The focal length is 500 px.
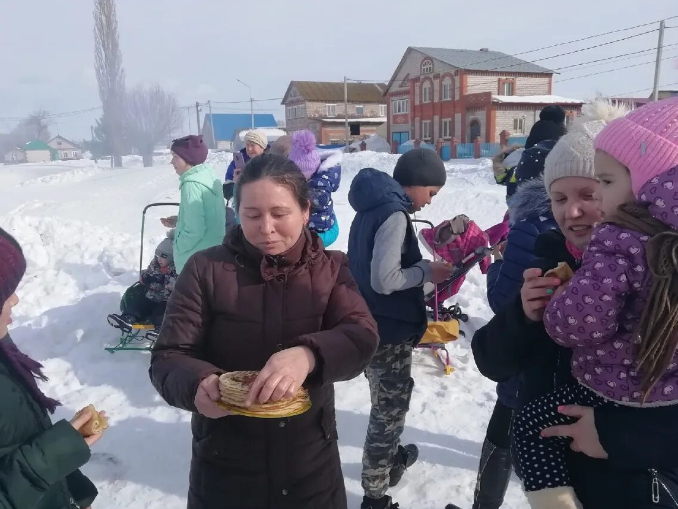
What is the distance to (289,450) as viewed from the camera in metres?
1.99

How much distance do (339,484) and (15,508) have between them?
4.07 feet

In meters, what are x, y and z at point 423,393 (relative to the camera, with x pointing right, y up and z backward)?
(0.78, -1.29, -4.64)

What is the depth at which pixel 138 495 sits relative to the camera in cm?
341

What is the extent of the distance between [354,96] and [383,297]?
50621 millimetres

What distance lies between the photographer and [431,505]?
3322 mm

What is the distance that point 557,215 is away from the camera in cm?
199

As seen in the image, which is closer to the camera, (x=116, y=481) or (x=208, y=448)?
(x=208, y=448)

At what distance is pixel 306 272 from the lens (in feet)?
6.58

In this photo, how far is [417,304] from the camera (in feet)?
10.3

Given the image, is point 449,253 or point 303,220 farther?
point 449,253

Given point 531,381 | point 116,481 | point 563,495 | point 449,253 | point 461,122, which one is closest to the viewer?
point 563,495

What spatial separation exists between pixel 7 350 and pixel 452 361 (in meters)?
4.25

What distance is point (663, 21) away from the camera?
1992cm

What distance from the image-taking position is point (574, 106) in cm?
3352

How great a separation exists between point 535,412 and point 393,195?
1623 millimetres

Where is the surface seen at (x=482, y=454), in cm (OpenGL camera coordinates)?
(83, -115, -287)

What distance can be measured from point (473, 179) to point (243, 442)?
53.2 ft

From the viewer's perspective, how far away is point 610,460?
1.43 metres

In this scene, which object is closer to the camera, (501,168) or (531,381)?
(531,381)

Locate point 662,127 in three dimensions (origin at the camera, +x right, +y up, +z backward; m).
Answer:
(0.93, 0.37, -1.42)

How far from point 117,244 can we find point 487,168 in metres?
14.8

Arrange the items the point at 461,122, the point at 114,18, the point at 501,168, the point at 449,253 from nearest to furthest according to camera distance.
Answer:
the point at 449,253 < the point at 501,168 < the point at 461,122 < the point at 114,18
